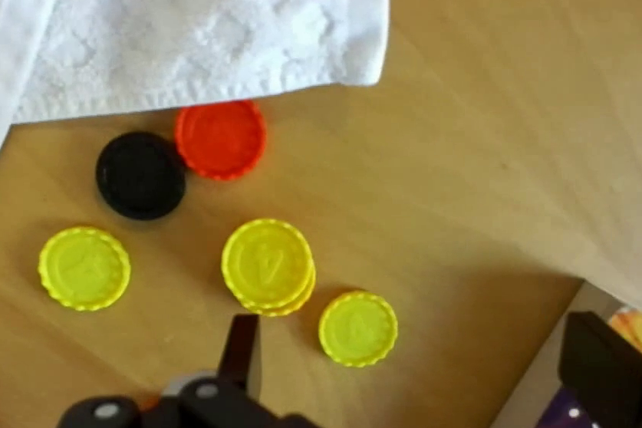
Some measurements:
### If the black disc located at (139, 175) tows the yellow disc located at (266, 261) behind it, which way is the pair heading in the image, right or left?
left

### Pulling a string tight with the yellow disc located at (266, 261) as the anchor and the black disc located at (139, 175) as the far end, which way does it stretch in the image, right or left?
left

